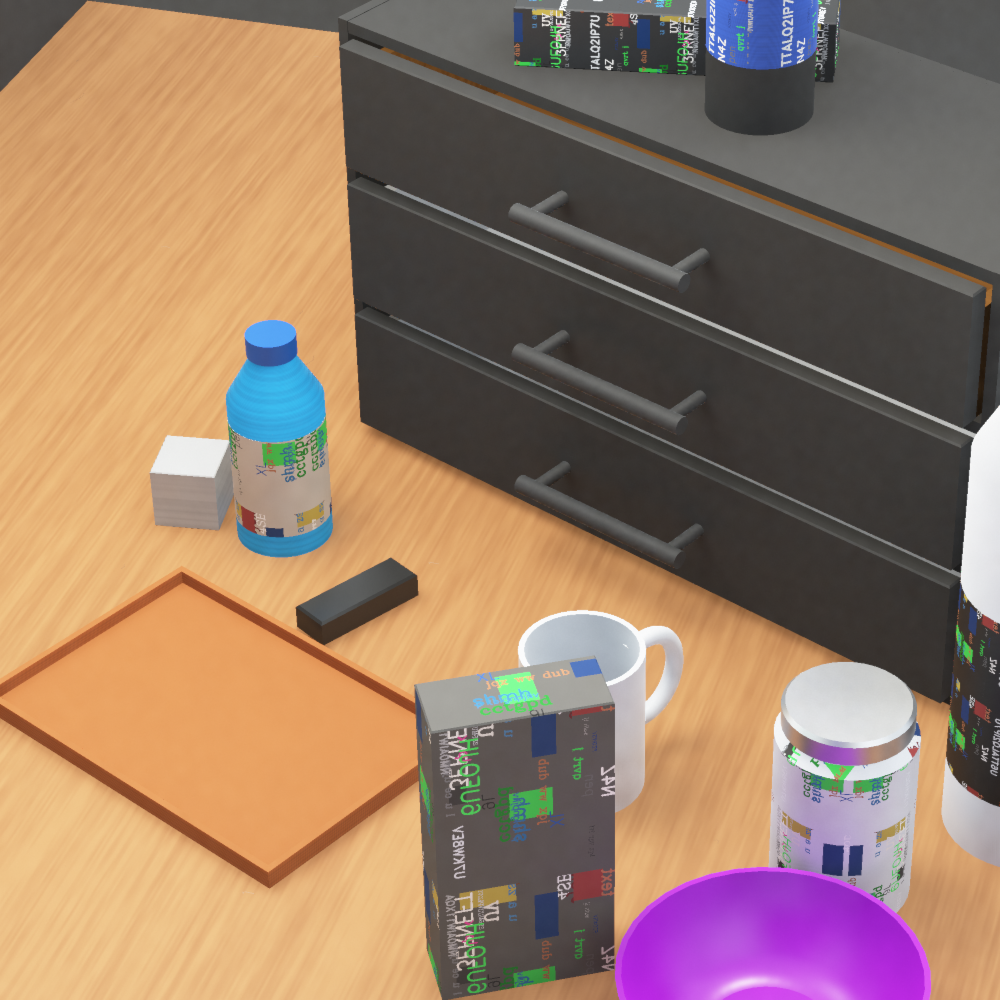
The distance of the block @ (357, 601) from the jar @ (847, 778) is about 38 cm.
The distance between the lens and the box @ (517, 825) is 146 cm.
The range from the camera to the block @ (357, 601) is 175 cm.
Straight-line distance, the box @ (517, 825) to the bottle @ (278, 447): 39 cm.
From the viewpoint, the bottle @ (278, 447) is farther than the jar @ (847, 778) by approximately 29 cm.
The spot at (304, 322) appears at a camera distance of 204 cm.
